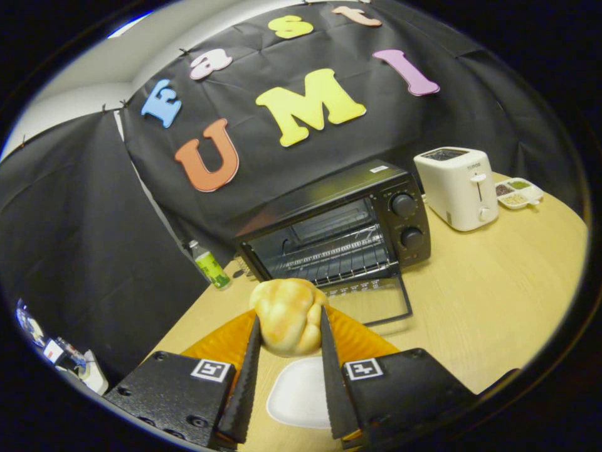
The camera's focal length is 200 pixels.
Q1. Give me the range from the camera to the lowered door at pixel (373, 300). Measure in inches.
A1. approximately 12.3 in

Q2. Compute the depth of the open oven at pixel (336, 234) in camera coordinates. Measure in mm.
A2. approximately 528 mm

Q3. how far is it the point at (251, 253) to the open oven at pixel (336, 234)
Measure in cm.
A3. approximately 24.2 cm

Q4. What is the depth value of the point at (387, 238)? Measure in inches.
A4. approximately 12.4 in

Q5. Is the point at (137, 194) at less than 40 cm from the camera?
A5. no

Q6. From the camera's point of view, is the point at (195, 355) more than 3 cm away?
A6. yes

